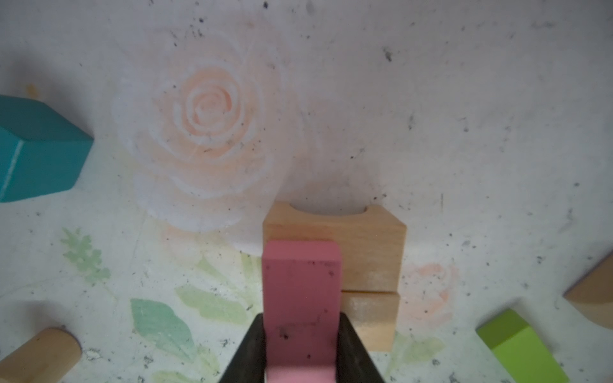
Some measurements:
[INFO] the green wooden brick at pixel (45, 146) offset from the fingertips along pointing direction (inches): 1.2
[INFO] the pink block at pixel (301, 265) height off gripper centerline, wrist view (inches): up by 1.4
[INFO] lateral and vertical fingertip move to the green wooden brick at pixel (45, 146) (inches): left by 4.1, up by 2.6
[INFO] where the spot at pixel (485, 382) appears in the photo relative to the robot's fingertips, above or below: below
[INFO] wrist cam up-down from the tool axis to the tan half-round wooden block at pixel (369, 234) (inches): up by 1.5
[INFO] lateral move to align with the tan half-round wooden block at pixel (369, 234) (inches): right by 1.2
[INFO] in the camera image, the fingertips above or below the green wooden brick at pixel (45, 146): below
